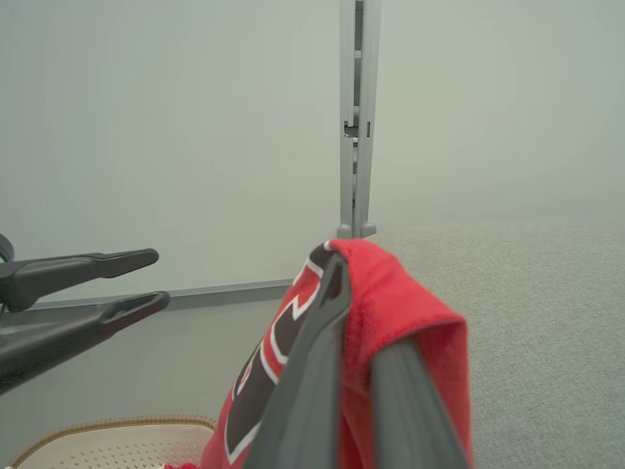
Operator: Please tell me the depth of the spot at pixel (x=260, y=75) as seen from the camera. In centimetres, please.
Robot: around 66.7 cm
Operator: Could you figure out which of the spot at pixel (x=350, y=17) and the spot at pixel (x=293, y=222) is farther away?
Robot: the spot at pixel (x=293, y=222)
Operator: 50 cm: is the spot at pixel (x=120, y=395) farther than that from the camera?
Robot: yes
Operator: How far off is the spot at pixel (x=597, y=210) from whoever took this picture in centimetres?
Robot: around 86.2 cm
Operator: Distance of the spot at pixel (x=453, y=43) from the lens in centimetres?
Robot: around 65.4 cm
